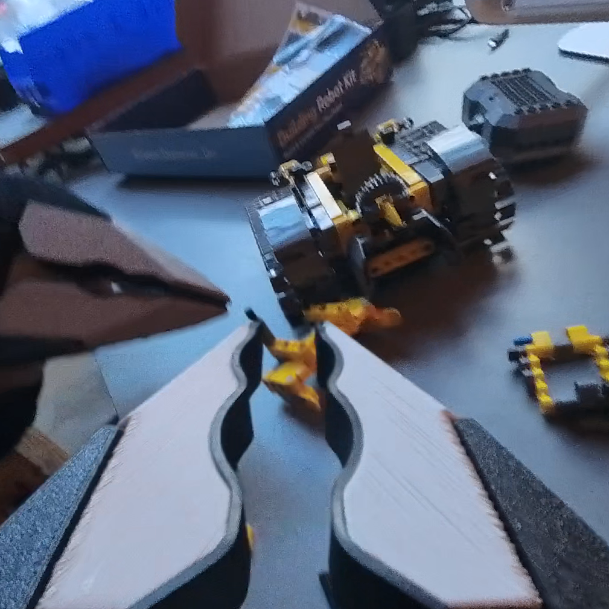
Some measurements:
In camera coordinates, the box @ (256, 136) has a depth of 0.49 metres.
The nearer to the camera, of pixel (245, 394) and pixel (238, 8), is pixel (245, 394).
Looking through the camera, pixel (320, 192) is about 0.33 metres away.
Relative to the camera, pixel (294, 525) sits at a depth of 0.21 metres.
